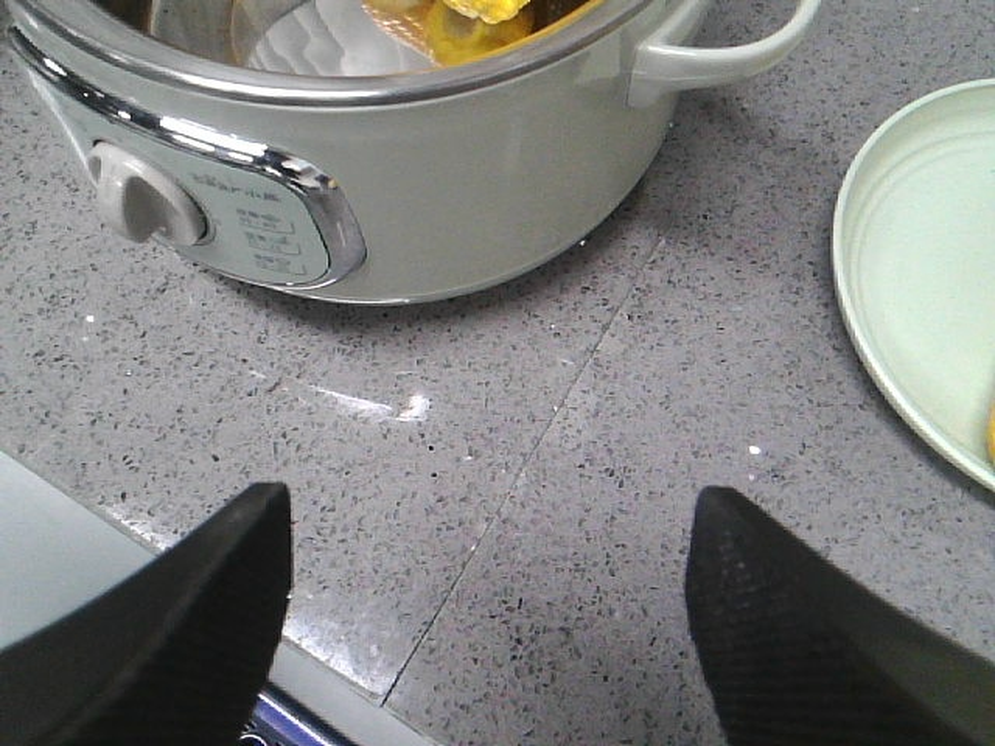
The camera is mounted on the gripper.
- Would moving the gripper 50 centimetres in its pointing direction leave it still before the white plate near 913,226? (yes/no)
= No.
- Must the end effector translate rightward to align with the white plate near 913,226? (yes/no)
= Yes.
